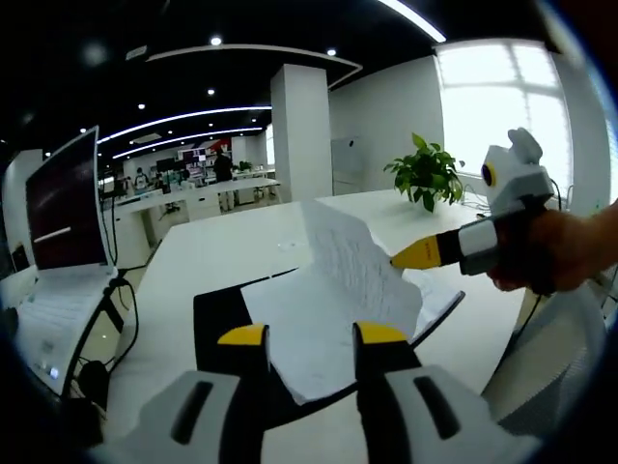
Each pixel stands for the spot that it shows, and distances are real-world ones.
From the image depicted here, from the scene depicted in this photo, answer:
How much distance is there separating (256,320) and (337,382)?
0.585 ft

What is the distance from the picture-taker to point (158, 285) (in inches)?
16.07

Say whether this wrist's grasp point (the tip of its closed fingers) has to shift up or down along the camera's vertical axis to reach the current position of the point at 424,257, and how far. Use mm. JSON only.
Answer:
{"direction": "up", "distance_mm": 37}

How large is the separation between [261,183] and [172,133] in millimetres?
4997

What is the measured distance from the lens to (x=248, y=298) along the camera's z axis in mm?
380

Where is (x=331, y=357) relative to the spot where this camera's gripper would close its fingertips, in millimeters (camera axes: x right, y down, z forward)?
(25, 114, 125)

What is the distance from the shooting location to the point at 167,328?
28.0cm

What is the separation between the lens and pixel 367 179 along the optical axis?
10.804ft

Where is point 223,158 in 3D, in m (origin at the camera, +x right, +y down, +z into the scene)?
(-1.954, -1.640, 4.033)

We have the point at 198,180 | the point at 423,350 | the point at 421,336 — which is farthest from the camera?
the point at 198,180

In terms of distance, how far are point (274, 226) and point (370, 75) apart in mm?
3440

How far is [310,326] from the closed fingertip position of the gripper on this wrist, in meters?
0.207

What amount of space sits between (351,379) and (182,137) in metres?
7.144

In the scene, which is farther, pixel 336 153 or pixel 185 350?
pixel 336 153

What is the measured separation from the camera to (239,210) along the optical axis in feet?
13.797

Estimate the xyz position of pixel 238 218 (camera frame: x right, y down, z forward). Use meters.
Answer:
(-0.350, -0.062, 0.944)

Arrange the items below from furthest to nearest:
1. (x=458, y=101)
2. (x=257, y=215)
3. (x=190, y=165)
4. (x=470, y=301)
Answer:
1. (x=190, y=165)
2. (x=458, y=101)
3. (x=257, y=215)
4. (x=470, y=301)

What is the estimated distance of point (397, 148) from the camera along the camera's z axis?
262.2 centimetres

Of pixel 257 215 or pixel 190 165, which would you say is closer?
pixel 257 215

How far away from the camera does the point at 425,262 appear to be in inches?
5.82

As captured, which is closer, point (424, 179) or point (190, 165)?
point (424, 179)

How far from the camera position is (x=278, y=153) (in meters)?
2.991

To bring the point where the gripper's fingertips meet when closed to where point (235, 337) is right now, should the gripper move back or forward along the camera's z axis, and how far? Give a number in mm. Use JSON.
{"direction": "back", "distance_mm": 31}

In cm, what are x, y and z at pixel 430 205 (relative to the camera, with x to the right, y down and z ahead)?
(52.6, -11.6, 78.5)

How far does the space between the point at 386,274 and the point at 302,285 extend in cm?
24.4

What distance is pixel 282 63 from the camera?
2278 mm

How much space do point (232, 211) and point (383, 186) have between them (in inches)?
122.42
